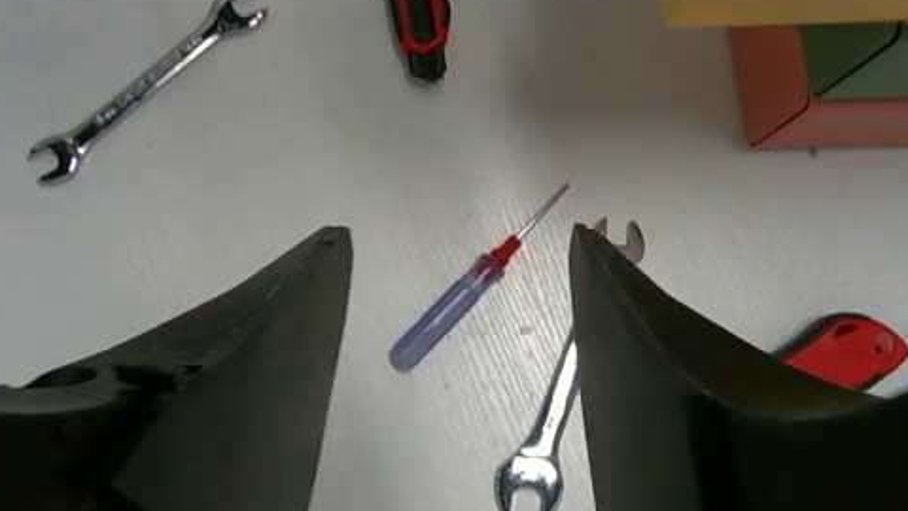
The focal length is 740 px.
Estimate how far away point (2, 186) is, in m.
0.374
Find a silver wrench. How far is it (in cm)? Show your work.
Pixel: (222, 21)
Edge pixels: (54, 158), (235, 11)
Size in pixels = √((235 - 54)² + (158 - 11)²) = 233 px
True size ≈ 12.1 cm
Depth = focal length × true size / size in pixels = 740 × 12.1 / 233 = 38.4 cm
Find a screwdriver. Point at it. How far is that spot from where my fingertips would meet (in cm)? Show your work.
Where the fingertips would meet: pixel (459, 247), depth ≈ 14.9 cm
Screwdriver: pixel (487, 267), depth ≈ 37.8 cm
Ahead = object depth - fingertip depth = 37.8 - 14.9 = 22.9 cm
Right of the fingertips ≈ 0.5 cm
Down from the fingertips ≈ 3.6 cm
Distance = √(ahead² + right² + down²) = √(22.9² + 0.5² + 3.6²) = 23.2 cm
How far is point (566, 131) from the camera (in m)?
0.414
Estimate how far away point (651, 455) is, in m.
0.077
